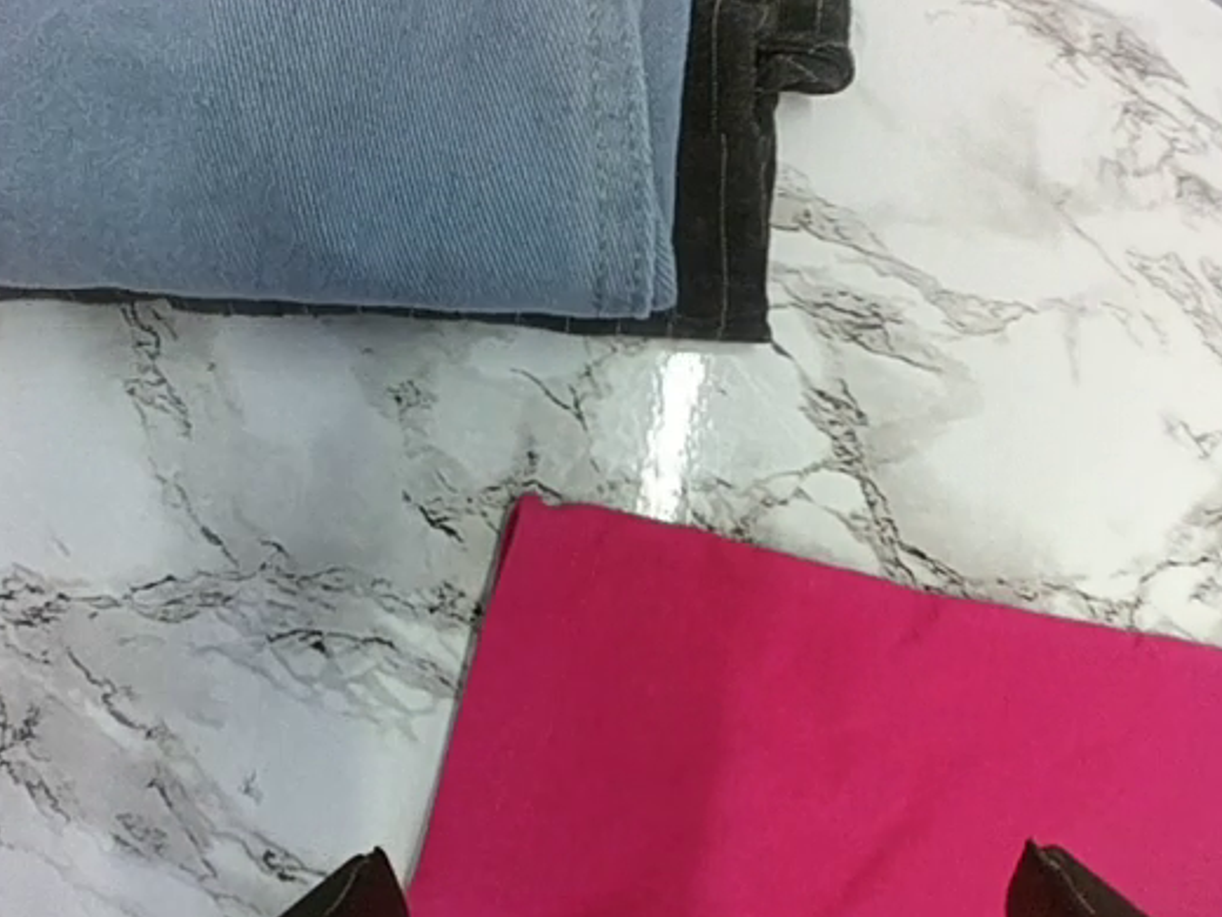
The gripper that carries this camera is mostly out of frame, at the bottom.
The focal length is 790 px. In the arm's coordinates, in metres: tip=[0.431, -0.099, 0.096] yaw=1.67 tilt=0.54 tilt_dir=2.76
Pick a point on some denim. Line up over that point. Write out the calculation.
Denim: at (398, 111)
Spot straight below the gripper: (605, 740)
Error right in the image ≈ -0.045 m
Error up in the image ≈ 0.122 m
Image right, in the arm's axes = (cos(yaw), sin(yaw)) = (cos(1.67), sin(1.67)) = (-0.099, 0.995)
Image up, in the arm's axes = (-sin(yaw), cos(yaw)) = (-0.995, -0.099)
Move = error right × image right + error up × image up = -0.045 × (-0.099, 0.995) + 0.122 × (-0.995, -0.099) = (-0.117, -0.057) m
New position = tip + move = (0.431, -0.099) + (-0.117, -0.057) = (0.314, -0.156) m
Length of the move = √((-0.117)² + (-0.057)²) = 0.130 m
Lined up before the move (within 0.02 m)? 0.130 ≥ 0.02, so no
